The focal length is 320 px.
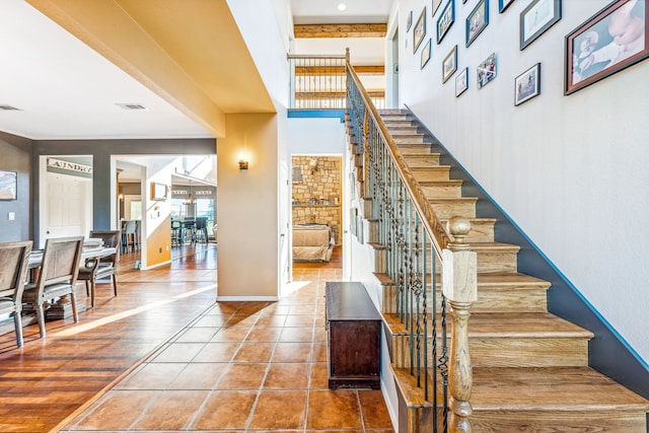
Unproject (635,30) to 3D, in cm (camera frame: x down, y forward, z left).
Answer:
(-84, 143, -141)

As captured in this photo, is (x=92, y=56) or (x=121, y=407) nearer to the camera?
(x=121, y=407)

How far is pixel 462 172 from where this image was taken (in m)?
3.04

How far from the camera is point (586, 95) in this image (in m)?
1.72

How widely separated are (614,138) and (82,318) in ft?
16.4

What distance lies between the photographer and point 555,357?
164cm

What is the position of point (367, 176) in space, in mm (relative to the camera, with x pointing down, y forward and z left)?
(-338, 2699, -368)

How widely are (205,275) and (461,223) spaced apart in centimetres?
597

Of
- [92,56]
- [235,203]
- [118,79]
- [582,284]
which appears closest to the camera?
[582,284]

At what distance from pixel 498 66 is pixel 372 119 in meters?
1.19

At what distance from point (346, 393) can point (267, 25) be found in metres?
3.77

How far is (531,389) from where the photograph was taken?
143cm

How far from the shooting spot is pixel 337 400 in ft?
6.98

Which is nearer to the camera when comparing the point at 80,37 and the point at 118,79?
the point at 80,37

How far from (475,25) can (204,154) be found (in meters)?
4.44

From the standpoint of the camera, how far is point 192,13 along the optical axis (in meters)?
2.12

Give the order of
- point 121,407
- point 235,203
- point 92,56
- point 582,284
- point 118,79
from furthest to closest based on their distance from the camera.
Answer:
point 235,203
point 118,79
point 92,56
point 121,407
point 582,284

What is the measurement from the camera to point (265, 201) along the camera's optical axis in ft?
14.5

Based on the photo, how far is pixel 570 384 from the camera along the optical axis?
1.47 metres

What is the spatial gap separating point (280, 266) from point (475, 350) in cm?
324

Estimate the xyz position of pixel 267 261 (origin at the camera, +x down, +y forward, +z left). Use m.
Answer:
(0.62, 4.42, 0.80)

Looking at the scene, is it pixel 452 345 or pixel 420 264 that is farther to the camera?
pixel 420 264

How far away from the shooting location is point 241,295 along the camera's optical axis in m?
4.43
